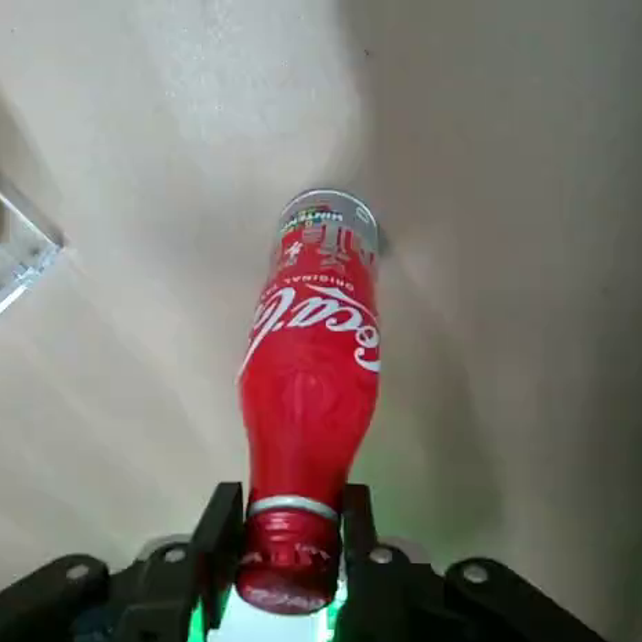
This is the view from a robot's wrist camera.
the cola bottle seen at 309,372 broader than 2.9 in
Nope

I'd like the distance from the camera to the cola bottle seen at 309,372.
16.3 cm from the camera.

